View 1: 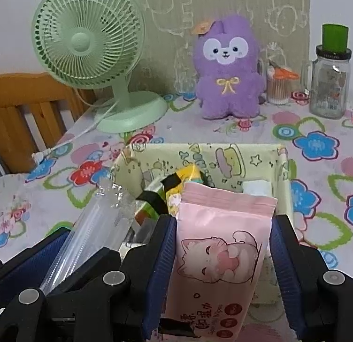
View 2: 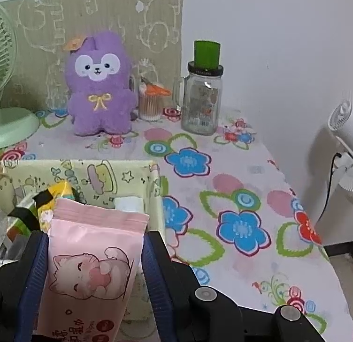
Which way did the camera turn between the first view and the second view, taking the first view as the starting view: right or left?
Right
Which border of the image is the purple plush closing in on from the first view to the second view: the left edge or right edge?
Left edge
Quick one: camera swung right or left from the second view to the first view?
Left
